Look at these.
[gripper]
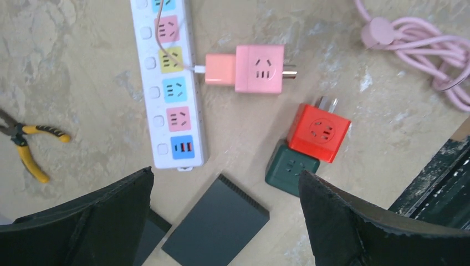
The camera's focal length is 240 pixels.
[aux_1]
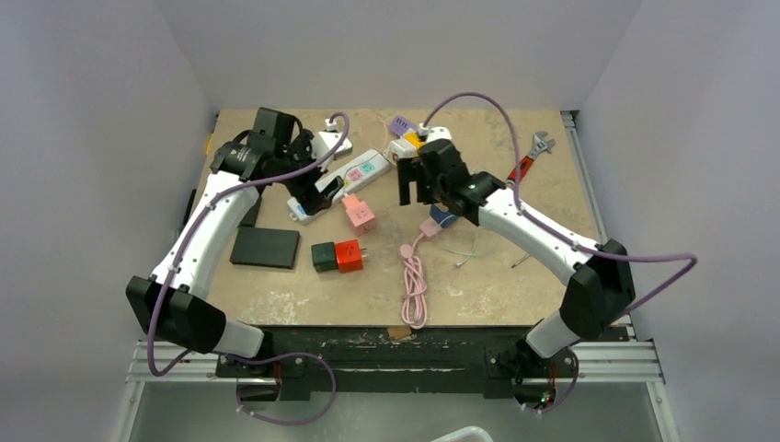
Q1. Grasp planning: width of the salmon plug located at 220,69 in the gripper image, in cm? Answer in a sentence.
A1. The physical width of the salmon plug located at 220,69 in the gripper image comes out to 4.1 cm.

